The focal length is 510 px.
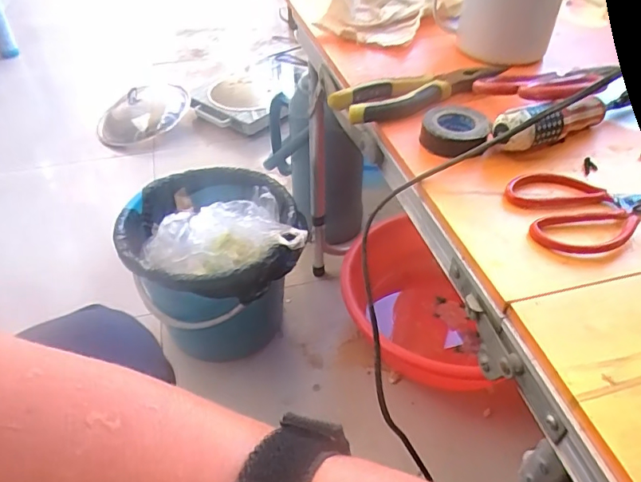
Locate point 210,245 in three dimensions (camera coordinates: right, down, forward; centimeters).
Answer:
(-16.9, 0.7, 77.2)

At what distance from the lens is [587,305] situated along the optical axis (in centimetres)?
28.9

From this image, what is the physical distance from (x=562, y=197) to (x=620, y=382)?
0.480ft

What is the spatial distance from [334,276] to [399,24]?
1.845ft

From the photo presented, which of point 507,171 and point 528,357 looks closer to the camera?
point 528,357

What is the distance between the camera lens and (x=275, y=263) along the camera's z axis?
744 millimetres

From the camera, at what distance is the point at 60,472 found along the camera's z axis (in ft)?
0.486

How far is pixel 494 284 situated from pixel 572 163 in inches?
5.76

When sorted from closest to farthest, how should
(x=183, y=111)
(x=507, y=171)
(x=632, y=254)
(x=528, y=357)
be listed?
(x=528, y=357), (x=632, y=254), (x=507, y=171), (x=183, y=111)

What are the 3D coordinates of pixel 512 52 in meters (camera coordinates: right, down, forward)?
(0.191, -0.188, 0.504)

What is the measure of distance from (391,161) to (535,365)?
0.754 feet

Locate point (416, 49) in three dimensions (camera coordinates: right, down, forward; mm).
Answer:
(105, -208, 552)

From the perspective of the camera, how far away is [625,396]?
0.249 metres

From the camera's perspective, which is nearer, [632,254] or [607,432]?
[607,432]

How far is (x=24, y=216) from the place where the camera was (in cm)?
150.9

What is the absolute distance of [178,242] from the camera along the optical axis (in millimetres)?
755

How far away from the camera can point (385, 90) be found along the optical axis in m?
0.454

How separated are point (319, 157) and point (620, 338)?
24.70 inches

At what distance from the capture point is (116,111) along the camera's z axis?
1533mm

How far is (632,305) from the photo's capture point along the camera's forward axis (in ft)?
0.944

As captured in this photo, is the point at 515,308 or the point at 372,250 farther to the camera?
the point at 372,250

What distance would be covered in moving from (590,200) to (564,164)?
0.154 feet

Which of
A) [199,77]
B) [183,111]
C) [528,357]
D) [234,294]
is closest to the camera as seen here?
[528,357]
